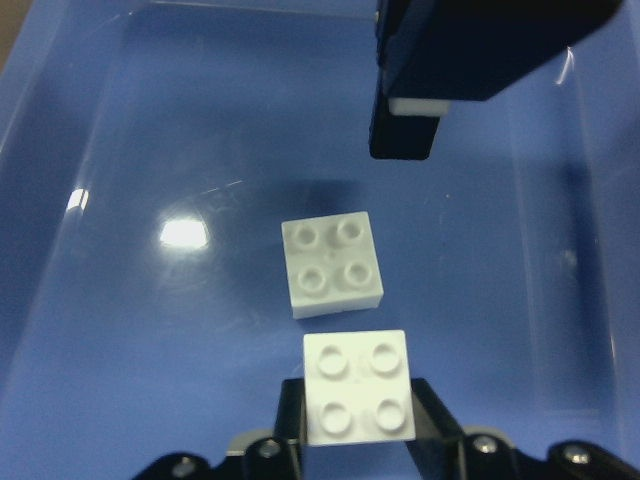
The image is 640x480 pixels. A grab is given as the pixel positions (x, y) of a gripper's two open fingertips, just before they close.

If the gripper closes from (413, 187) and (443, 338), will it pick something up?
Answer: No

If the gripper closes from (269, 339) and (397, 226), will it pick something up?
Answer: Yes

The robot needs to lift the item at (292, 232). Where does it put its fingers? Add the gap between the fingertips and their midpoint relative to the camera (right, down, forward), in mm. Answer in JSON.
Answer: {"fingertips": [[258, 281], [400, 261]], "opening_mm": 55, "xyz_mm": [3, 12, 176]}

